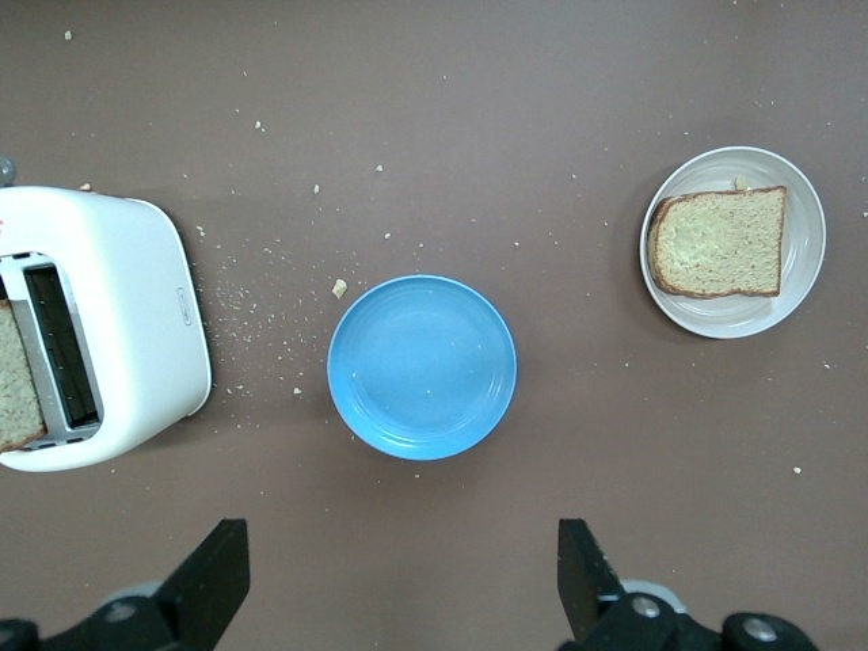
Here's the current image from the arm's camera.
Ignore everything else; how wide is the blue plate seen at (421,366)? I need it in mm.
200

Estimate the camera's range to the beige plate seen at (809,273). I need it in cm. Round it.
55

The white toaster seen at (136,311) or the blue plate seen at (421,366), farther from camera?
blue plate

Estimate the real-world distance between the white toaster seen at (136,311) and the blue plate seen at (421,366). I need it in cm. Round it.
27

